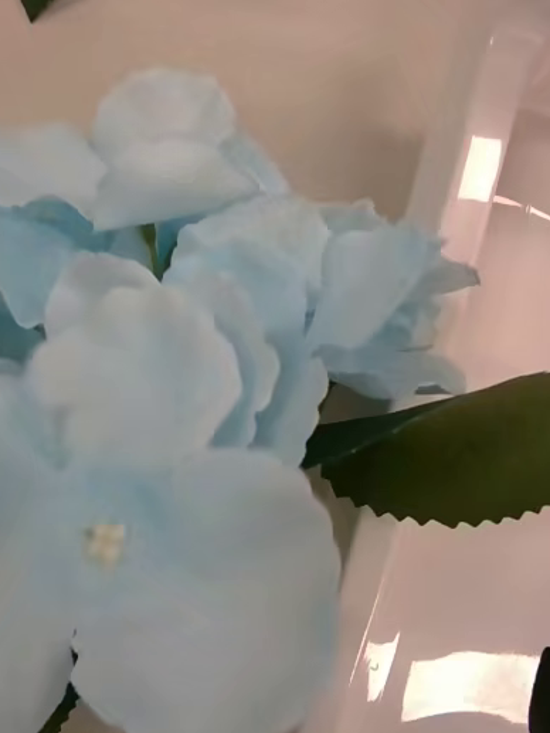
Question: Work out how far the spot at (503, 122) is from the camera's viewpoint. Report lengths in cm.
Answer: approximately 17.5 cm

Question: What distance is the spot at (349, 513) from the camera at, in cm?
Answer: approximately 17.7 cm

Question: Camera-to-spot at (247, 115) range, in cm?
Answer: approximately 16.9 cm

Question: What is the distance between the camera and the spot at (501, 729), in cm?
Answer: approximately 18.3 cm

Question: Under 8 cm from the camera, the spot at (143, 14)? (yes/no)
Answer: no

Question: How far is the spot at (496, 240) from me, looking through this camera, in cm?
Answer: approximately 17.7 cm

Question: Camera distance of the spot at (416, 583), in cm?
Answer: approximately 18.0 cm

